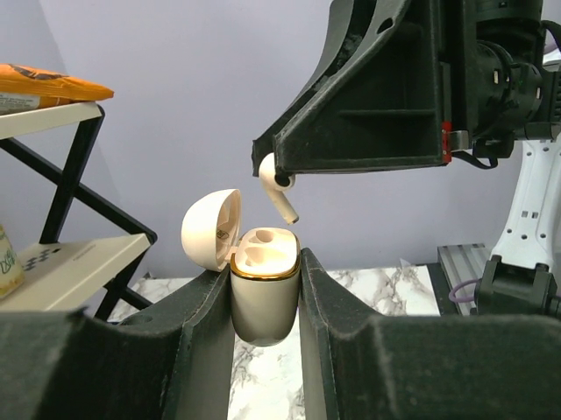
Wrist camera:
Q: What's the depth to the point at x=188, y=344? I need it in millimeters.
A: 69 mm
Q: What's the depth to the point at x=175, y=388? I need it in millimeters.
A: 62 mm
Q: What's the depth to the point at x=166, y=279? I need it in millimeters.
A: 871 mm
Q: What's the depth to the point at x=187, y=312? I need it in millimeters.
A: 81 mm
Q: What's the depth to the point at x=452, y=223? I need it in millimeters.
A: 709 mm
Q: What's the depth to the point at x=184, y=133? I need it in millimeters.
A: 753 mm
